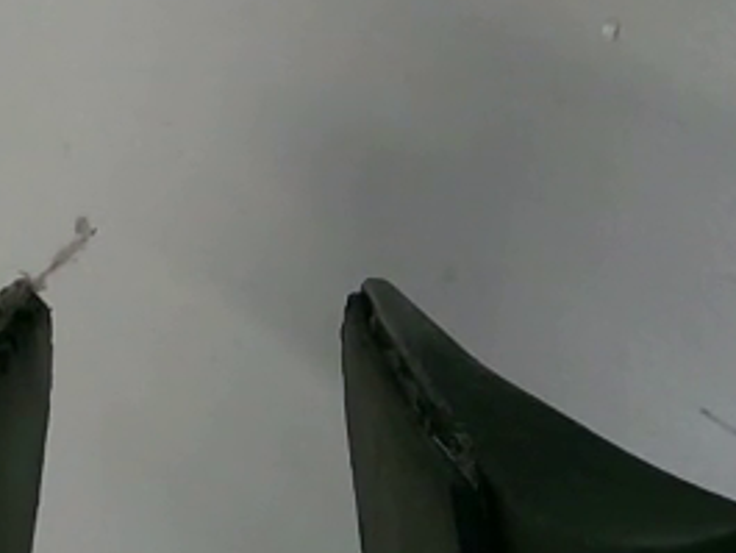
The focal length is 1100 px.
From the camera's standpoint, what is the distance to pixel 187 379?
288mm

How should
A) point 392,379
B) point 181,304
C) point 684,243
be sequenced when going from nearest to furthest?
point 392,379, point 684,243, point 181,304

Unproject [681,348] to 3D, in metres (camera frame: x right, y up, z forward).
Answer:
(0.062, -0.014, 0.235)

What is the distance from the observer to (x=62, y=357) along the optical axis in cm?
30.4

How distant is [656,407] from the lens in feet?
0.788

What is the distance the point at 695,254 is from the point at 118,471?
0.538 feet

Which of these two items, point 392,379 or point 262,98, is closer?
point 392,379

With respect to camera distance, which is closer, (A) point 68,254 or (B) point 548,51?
(B) point 548,51

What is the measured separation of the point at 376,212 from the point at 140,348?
8.1 centimetres

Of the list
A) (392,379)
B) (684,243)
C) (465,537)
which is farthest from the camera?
(684,243)

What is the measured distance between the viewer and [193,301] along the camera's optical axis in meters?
0.282

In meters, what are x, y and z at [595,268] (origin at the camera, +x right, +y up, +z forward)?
(0.046, 0.002, 0.238)

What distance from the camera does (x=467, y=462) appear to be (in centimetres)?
9.0

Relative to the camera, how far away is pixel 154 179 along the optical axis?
10.95 inches

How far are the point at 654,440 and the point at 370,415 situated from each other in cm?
13.4

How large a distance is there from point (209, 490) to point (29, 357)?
0.173 metres

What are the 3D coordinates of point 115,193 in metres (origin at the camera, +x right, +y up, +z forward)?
(-0.067, 0.022, 0.284)

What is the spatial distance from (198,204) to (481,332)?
0.077 m

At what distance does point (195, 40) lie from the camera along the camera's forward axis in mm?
264

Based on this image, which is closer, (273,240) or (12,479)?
(12,479)

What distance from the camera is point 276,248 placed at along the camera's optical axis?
0.881 feet

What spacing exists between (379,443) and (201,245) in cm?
16.8

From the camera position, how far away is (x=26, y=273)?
0.993 ft
